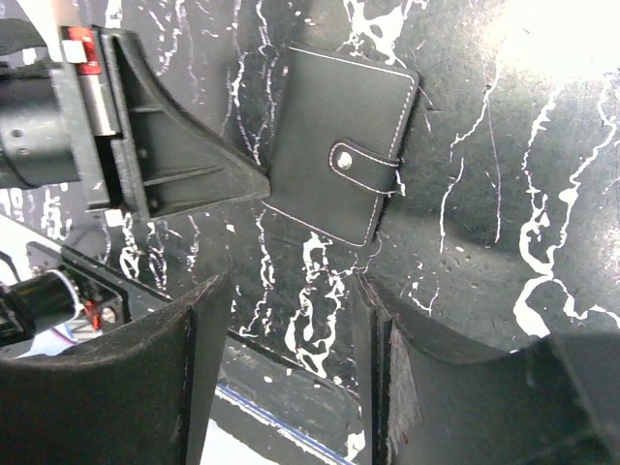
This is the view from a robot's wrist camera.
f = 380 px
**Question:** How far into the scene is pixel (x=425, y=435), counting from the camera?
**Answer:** 6.3 centimetres

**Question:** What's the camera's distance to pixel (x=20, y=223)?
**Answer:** 48.9 centimetres

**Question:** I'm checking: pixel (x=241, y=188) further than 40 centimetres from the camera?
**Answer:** nope

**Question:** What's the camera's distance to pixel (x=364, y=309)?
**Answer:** 10.6 centimetres

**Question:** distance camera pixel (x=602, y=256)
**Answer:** 17.8 centimetres

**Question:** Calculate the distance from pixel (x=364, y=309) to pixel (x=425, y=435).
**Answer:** 4.5 centimetres

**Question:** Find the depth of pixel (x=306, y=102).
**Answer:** 22.1 centimetres

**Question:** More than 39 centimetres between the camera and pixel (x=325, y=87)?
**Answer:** nope

